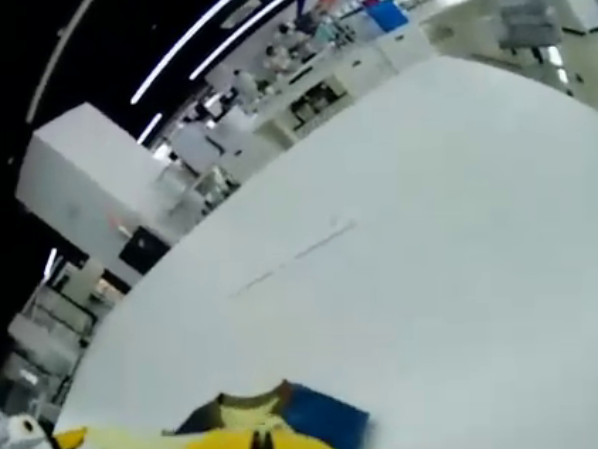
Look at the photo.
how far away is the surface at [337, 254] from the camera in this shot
Relative to the camera, the surface at [337, 254] sits at a depth of 42.4 cm.
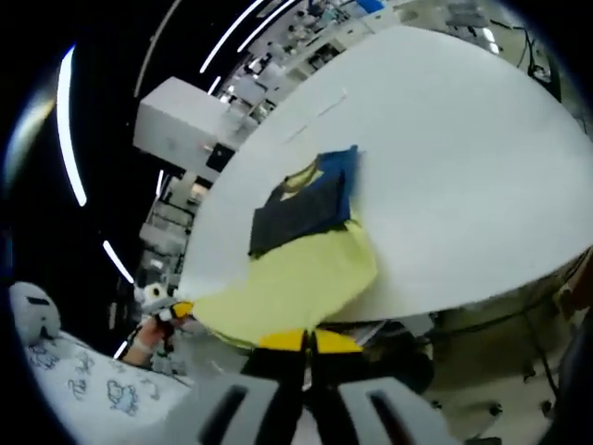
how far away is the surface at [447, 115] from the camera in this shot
Relative to the camera, the surface at [447, 115] sits at a depth of 20.8 cm.
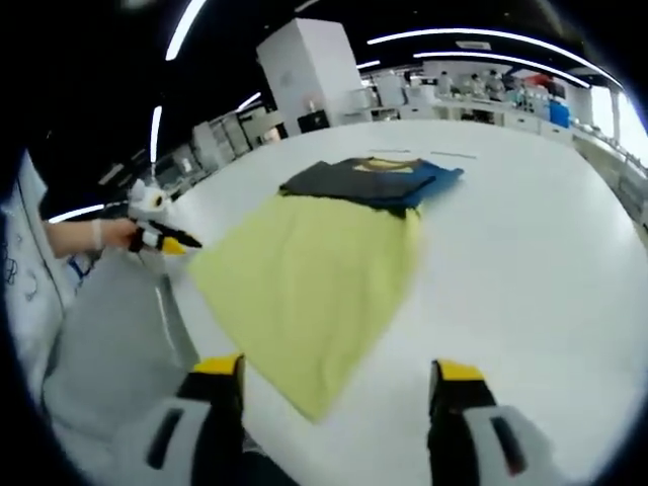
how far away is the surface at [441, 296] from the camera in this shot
Relative to the camera, the surface at [441, 296] sits at a depth of 16.5 cm.
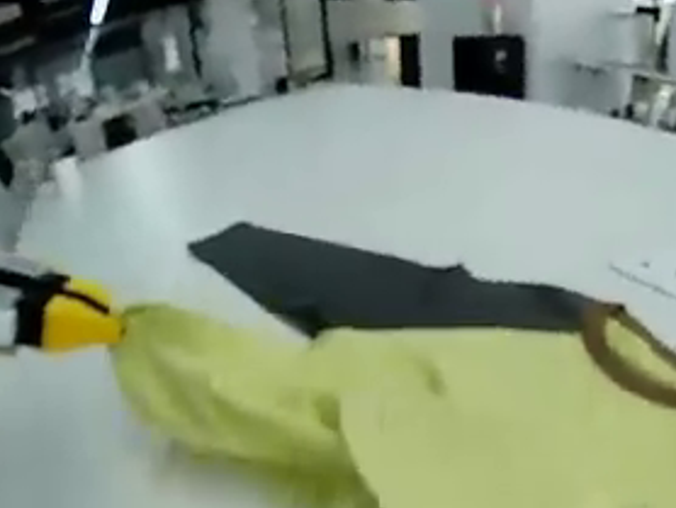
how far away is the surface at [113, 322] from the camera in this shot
Relative to the camera, the surface at [113, 322] sits at a depth of 28.0 cm.
